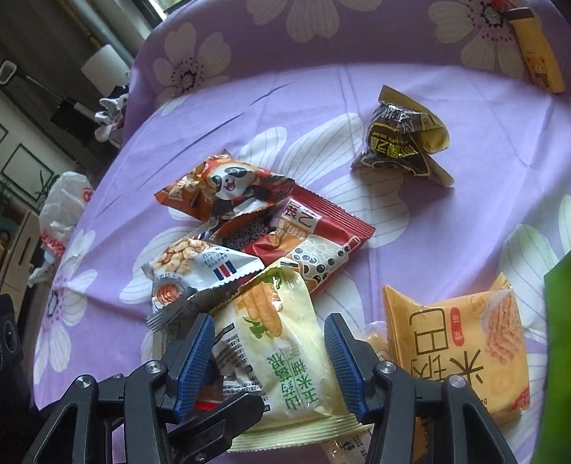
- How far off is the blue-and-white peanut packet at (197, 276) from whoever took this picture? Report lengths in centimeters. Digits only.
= 13.4
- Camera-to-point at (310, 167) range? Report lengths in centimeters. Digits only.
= 20.8
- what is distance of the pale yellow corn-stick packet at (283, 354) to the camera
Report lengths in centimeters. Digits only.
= 10.6
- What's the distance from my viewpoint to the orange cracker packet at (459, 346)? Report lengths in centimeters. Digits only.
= 7.6
